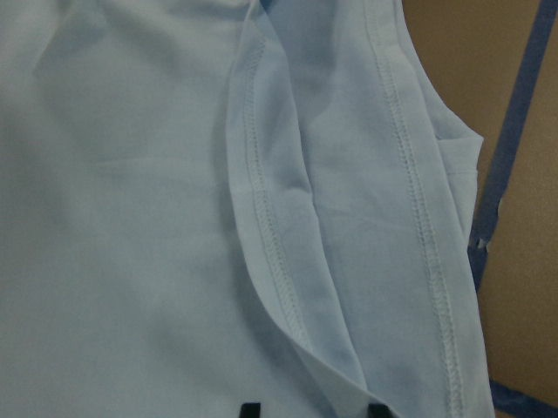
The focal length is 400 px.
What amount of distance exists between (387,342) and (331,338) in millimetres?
24

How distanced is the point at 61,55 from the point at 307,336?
0.848 feet

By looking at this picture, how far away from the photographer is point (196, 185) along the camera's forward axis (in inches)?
8.81

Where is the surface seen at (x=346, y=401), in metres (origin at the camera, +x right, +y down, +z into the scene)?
(0.027, 0.080, 0.167)

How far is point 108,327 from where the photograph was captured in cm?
20.0

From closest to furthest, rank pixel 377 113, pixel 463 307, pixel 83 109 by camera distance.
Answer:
1. pixel 463 307
2. pixel 377 113
3. pixel 83 109

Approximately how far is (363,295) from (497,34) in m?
0.170

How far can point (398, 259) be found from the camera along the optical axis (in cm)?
18.8

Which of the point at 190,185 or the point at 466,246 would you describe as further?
the point at 190,185

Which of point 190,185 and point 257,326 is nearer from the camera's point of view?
point 257,326

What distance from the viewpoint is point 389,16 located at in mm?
246

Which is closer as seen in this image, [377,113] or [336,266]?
[336,266]

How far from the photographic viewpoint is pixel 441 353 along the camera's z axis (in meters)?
0.170

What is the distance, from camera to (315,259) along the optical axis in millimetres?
194

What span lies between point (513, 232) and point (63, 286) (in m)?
0.226

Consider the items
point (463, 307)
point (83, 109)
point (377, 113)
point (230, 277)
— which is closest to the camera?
point (463, 307)

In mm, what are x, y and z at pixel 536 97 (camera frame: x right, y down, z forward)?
(134, -58, 210)

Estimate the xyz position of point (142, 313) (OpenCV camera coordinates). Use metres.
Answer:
(-0.068, 0.053, 0.200)

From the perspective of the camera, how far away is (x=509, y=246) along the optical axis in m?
0.184

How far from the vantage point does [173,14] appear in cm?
28.2

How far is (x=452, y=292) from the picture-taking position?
0.584ft

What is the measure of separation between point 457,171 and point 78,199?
0.208 m

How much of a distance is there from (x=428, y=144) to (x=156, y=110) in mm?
161
